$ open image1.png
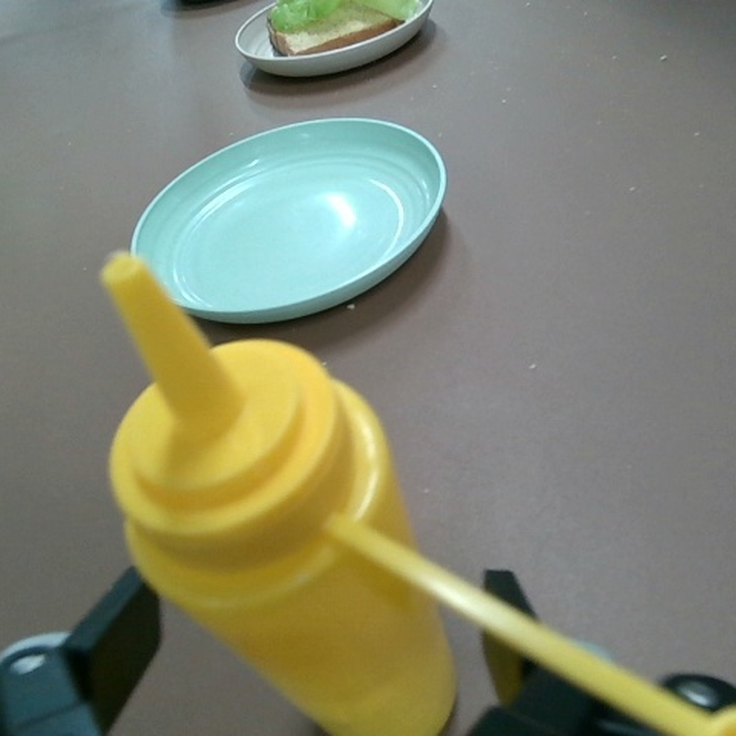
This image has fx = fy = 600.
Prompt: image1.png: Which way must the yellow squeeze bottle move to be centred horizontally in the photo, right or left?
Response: right

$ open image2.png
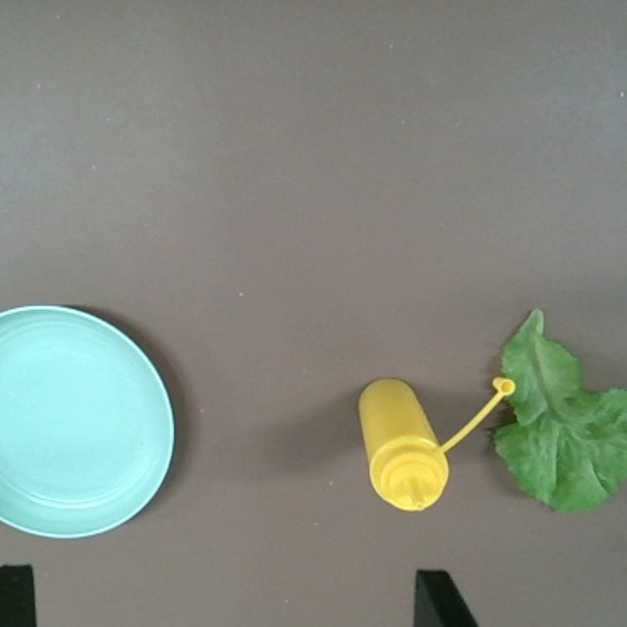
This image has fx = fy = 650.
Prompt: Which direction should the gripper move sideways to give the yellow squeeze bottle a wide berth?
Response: left

